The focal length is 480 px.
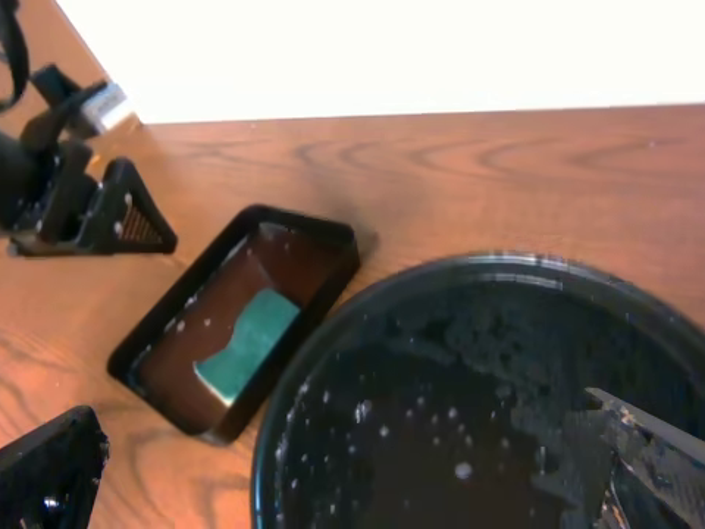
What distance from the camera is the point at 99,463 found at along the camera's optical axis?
0.094 m

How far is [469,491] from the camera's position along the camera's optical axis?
346 mm

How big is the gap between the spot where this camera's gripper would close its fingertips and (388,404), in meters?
0.328

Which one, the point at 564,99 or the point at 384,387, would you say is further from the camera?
the point at 564,99

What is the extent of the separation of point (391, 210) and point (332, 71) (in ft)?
0.855

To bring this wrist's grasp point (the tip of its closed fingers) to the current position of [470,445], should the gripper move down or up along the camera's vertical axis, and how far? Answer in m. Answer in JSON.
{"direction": "down", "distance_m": 0.103}

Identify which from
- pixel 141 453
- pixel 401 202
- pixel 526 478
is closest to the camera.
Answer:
pixel 526 478

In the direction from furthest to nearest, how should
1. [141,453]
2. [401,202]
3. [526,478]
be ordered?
[401,202] > [141,453] > [526,478]

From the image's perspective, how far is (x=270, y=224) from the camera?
613 millimetres

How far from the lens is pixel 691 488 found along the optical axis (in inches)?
2.68

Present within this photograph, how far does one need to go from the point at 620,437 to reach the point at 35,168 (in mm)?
320

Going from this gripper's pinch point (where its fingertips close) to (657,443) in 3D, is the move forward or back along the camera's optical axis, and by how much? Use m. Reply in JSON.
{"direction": "back", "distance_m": 0.020}

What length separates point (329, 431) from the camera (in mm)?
410

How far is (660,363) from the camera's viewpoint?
361 millimetres

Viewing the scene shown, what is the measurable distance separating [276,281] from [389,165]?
219 mm

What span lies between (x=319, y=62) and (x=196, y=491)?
579 millimetres

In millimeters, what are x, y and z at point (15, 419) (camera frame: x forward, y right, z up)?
(550, -409, -188)

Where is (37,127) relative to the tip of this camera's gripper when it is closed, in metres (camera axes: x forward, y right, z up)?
(0.194, -0.195, 0.122)

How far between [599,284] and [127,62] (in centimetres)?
89.1

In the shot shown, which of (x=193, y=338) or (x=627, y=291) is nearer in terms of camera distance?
(x=627, y=291)

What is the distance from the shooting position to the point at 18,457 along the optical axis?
69 millimetres

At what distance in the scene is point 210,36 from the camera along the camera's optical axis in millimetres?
742

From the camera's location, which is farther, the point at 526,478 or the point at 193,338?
the point at 193,338

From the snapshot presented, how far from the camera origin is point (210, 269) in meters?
0.582

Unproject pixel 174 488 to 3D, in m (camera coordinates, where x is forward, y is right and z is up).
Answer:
(0.424, -0.163, -0.205)

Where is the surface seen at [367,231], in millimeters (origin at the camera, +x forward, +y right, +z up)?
(568, 17, 39)
